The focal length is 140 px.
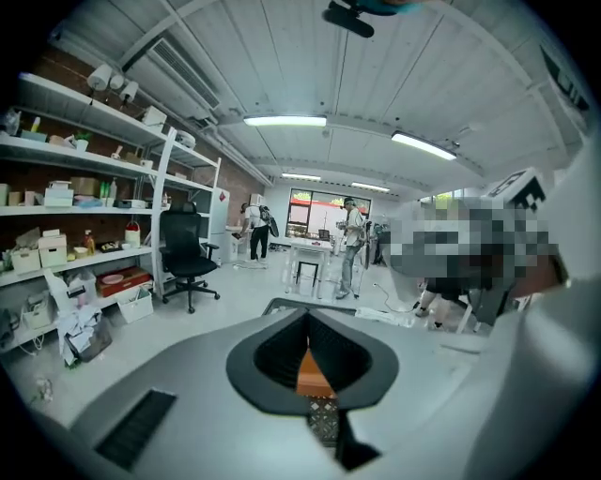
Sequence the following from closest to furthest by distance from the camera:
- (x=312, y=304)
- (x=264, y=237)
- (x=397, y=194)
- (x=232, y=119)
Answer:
(x=312, y=304) → (x=232, y=119) → (x=264, y=237) → (x=397, y=194)

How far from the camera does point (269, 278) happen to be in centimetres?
241.7

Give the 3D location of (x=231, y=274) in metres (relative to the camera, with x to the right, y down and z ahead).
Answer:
(-1.259, 0.634, 2.288)

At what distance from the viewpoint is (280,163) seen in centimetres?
369.5

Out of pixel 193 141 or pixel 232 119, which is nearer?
pixel 193 141

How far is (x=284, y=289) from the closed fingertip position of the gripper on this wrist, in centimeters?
218.1

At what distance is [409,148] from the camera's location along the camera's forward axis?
2.101 m

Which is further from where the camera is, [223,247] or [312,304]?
[223,247]

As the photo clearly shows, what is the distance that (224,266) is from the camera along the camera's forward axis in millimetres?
2557

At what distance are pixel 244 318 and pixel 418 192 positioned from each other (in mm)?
5760

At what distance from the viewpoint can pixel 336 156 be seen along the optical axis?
3.139 metres

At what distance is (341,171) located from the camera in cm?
360.0

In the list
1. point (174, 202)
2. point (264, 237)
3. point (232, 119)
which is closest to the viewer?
point (174, 202)

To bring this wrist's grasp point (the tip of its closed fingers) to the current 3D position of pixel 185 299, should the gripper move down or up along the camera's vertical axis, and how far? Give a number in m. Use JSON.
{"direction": "down", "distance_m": 0.672}

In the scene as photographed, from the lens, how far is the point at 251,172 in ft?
13.199

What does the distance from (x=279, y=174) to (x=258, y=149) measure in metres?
1.485

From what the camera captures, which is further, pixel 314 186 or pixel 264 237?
pixel 314 186

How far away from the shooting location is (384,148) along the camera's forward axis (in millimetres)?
2386

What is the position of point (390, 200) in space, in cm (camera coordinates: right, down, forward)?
(312.9, -137.8, 455.3)

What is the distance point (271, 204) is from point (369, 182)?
3416 mm

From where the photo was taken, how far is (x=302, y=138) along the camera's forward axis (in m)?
2.605

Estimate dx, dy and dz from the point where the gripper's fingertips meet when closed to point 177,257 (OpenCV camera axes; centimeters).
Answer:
(-148.9, 17.4, 123.6)

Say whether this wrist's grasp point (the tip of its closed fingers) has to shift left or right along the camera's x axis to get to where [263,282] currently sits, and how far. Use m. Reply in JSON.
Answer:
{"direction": "left", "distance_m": 0.668}

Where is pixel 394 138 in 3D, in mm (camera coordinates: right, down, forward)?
(1311, -1439, 1569)

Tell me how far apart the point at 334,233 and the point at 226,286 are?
3.837 meters

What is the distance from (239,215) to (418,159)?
485.9cm

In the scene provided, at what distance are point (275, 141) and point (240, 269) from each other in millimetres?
2885
